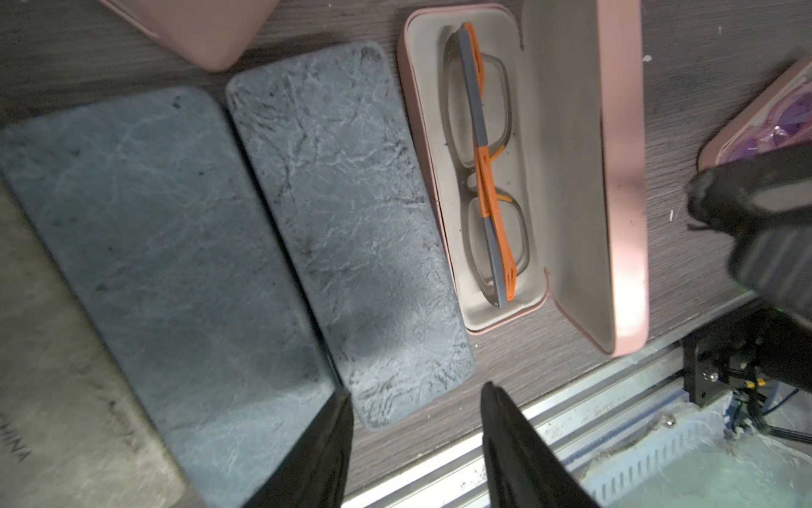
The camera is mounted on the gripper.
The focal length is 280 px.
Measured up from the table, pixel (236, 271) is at 3.7 cm.
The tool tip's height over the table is 7.4 cm.
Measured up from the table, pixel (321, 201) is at 3.6 cm.
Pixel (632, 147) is 8.2 cm above the table.
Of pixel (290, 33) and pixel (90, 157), pixel (90, 157) is higher.
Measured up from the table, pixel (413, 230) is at 3.7 cm.
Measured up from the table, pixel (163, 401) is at 3.8 cm.
